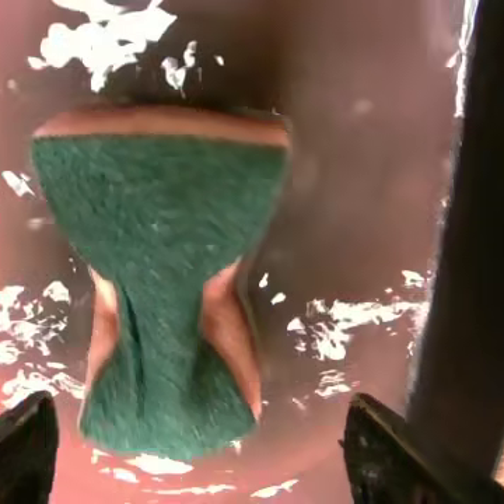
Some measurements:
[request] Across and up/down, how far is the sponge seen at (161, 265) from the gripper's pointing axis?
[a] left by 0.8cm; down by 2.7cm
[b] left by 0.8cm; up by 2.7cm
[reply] b
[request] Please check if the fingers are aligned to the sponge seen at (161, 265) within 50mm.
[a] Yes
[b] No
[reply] a
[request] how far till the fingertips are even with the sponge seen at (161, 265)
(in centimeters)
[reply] 1.7cm.
